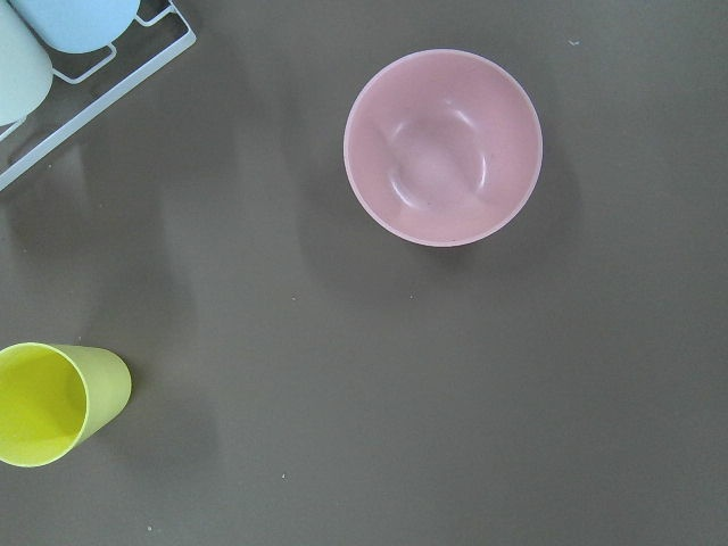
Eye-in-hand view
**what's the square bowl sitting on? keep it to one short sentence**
the bowl is actually round, and it's sitting on a plain dark grey-brown surface.

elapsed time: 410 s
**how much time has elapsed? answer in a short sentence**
410 seconds have elapsed.

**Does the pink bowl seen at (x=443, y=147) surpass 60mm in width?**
Yes

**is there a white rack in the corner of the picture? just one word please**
yes

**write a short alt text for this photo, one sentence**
a bowl, a cup and part of a dish rack on a plain grey-brown surface, seen from above.

